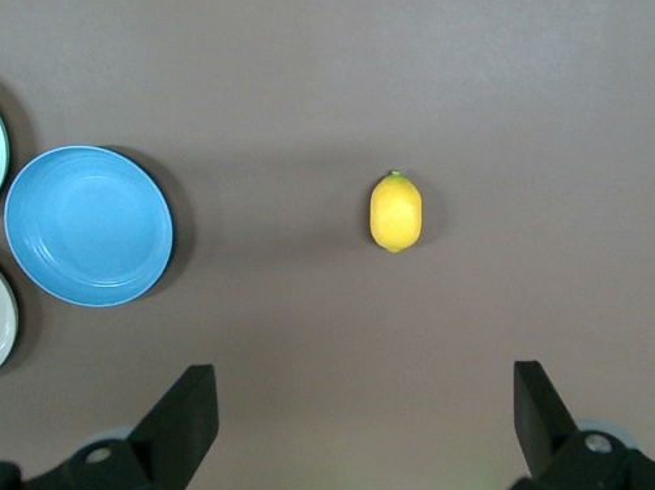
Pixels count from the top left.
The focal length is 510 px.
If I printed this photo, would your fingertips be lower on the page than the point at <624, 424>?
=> No.
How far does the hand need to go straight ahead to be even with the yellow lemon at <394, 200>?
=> Approx. 39.2 cm.
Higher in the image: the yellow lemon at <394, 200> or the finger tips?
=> The yellow lemon at <394, 200>.
